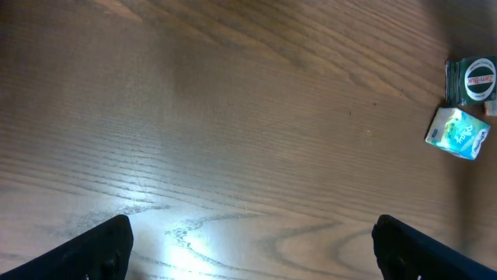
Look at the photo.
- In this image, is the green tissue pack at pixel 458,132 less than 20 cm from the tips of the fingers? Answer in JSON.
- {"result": false}
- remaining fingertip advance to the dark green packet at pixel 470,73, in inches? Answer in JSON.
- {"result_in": 10.8}
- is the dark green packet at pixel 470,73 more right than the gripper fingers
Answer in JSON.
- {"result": true}
